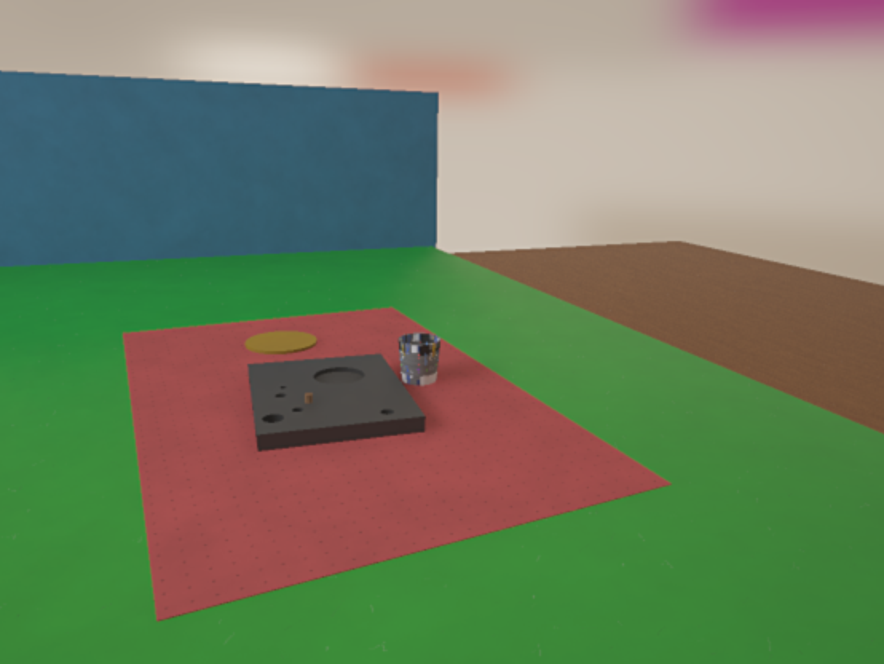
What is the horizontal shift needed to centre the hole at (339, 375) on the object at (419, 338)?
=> 90 mm.
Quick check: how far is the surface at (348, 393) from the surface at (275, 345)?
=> 222 mm.
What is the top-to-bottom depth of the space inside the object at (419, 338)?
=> 43 mm.
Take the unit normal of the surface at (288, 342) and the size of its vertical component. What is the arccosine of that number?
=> 1 degree.
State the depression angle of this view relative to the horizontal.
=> 16 degrees.
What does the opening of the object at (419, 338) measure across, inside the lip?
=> 43 mm.
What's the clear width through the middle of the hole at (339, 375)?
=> 53 mm.
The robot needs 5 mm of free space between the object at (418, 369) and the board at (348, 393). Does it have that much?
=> Yes.
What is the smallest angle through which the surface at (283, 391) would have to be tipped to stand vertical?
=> 89 degrees.
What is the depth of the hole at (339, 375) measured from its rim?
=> 5 mm.
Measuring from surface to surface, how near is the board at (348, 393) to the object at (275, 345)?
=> 74 mm.
